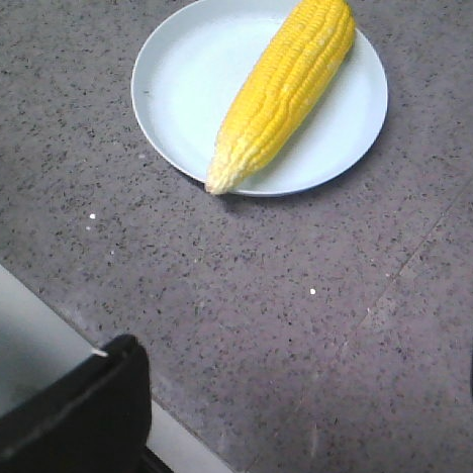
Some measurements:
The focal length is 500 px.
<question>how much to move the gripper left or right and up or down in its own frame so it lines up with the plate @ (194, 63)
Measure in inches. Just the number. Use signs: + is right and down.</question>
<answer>[-3.6, -2.2]</answer>
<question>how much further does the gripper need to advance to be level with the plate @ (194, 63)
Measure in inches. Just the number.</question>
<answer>12.3</answer>
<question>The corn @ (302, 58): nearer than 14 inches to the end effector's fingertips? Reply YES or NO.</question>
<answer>YES</answer>
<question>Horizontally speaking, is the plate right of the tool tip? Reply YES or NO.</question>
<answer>NO</answer>
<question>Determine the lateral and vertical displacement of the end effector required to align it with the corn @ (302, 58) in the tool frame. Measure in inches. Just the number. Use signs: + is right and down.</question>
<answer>[-0.3, -2.4]</answer>
